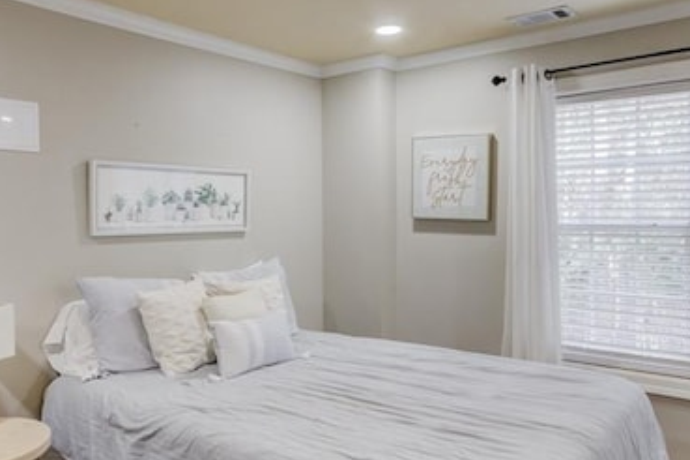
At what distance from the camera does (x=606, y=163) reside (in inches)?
135

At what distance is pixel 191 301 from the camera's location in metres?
2.95

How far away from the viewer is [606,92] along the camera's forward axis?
3.40m

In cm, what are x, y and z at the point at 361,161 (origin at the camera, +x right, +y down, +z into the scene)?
(11, -46, 415)

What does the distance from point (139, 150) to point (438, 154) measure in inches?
72.2

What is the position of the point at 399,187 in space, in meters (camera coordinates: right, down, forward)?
(0.36, -0.29, 4.21)

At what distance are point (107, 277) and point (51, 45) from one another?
44.6 inches

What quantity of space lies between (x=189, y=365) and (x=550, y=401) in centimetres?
152

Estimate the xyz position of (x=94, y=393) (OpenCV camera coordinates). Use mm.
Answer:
(-1021, 662, 2535)

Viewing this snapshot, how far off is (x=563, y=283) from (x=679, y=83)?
3.96 ft

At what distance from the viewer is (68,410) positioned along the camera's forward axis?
2585 mm

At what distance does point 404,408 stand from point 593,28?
234cm

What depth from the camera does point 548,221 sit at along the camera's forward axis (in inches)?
138

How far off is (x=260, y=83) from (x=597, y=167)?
2065mm

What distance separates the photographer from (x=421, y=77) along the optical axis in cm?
409

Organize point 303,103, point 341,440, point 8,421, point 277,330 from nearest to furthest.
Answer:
point 341,440 < point 8,421 < point 277,330 < point 303,103

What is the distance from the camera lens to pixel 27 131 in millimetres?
2750

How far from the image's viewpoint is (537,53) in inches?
142

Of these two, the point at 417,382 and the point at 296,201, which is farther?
the point at 296,201

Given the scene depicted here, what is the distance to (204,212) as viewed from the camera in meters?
3.57

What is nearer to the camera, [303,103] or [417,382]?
[417,382]

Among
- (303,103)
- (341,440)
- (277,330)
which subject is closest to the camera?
(341,440)

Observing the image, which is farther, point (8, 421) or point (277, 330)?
point (277, 330)
